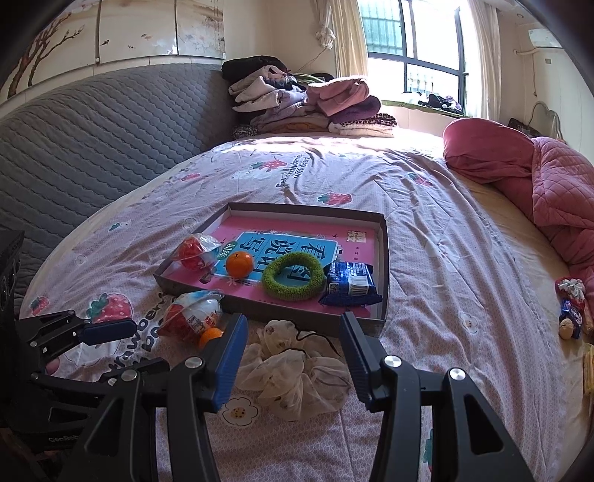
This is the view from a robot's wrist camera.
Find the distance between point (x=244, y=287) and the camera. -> approximately 28.7 cm
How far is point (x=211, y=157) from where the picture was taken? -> approximately 82.4 cm
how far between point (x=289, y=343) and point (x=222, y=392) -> approximately 11.3 cm
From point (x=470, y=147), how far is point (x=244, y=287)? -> approximately 83.2 cm
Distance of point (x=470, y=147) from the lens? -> approximately 53.9 cm
